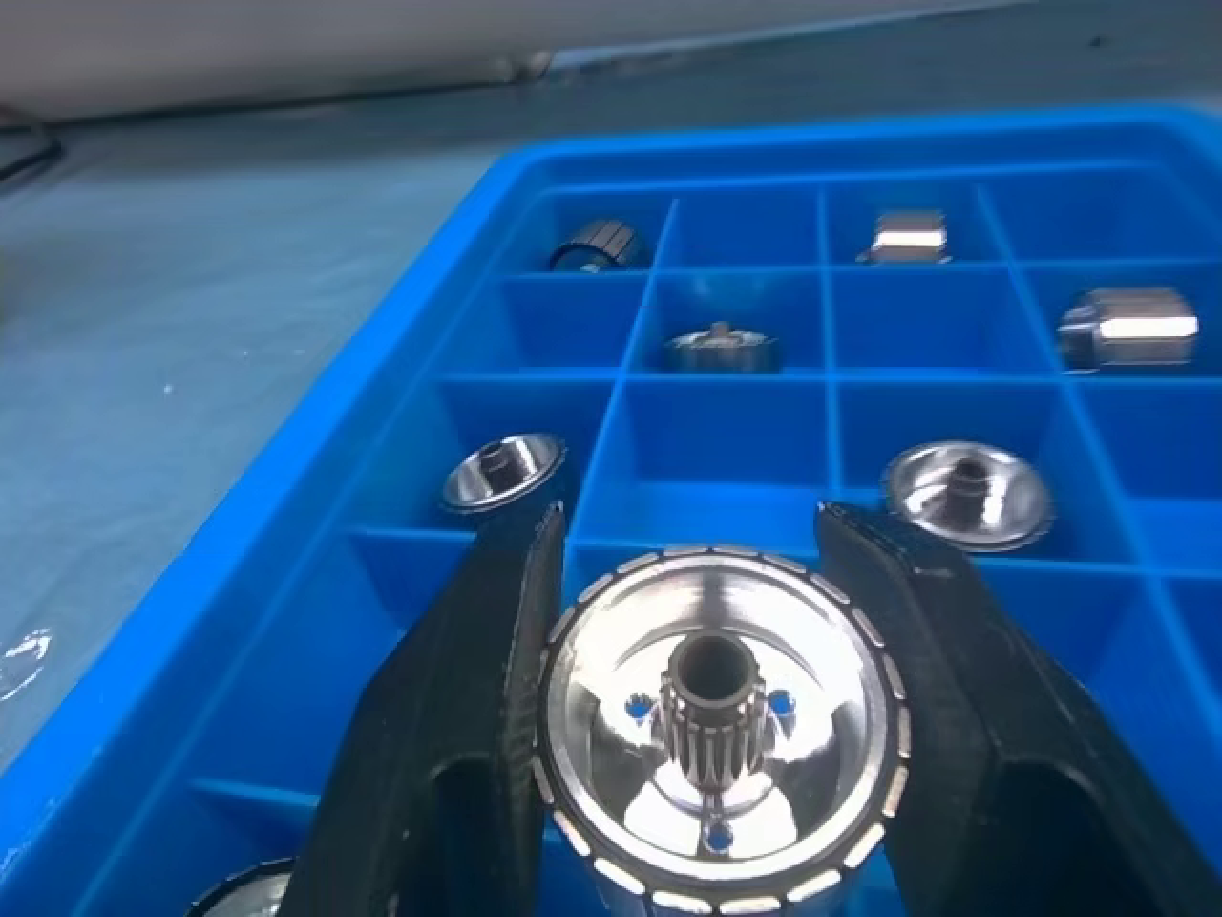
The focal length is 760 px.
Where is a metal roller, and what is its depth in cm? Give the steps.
Location: (711, 723)
Endpoints: (537, 732), (909, 732)
Apparent span = 909 - 537 = 372 px
Actual span ≈ 3.7 cm
Distance from the camera = focal length · actual span / apparent span = 760 · 3.7 / 372 = 7.6 cm
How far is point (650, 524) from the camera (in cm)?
18.8
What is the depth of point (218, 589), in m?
0.125
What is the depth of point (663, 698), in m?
0.078
